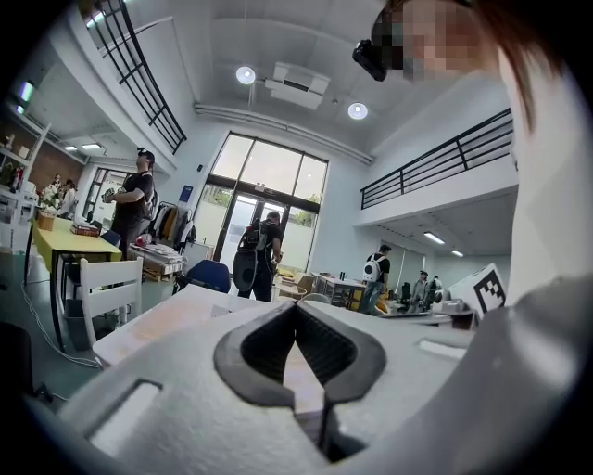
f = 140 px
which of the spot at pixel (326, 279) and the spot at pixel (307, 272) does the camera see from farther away the spot at pixel (307, 272)
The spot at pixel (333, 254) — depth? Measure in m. about 4.03 m
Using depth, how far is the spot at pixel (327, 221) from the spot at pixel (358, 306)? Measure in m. about 2.44 m
